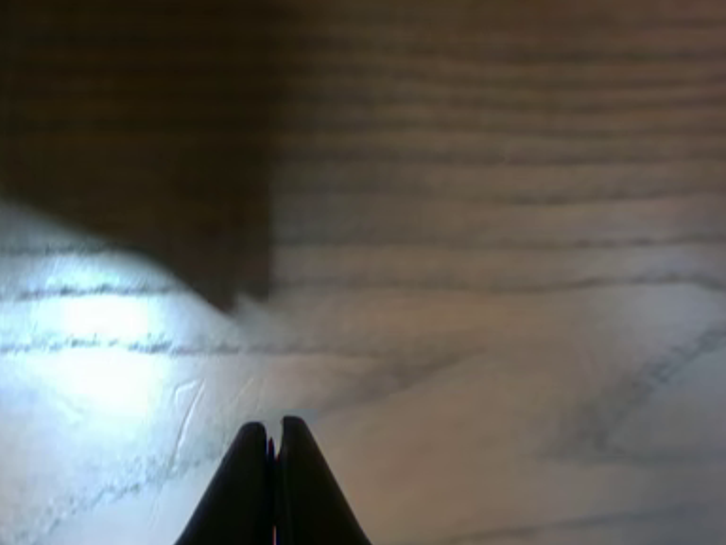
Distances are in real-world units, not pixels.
Going straight from point [609, 377] to point [201, 228] covers 104 millimetres.
Of point [331, 413] and point [526, 511], the one with the larger depth is point [526, 511].
Along the camera's viewing axis, point [609, 377] is 153 millimetres out.
distance from point [422, 6] to point [526, 511] is roughly 134 millimetres
The estimated depth of point [99, 436] from the camera is 110 millimetres.
From where the picture was taken, point [201, 228] is about 97 millimetres away.
From the look of it, point [422, 6] is 92 millimetres from the camera.
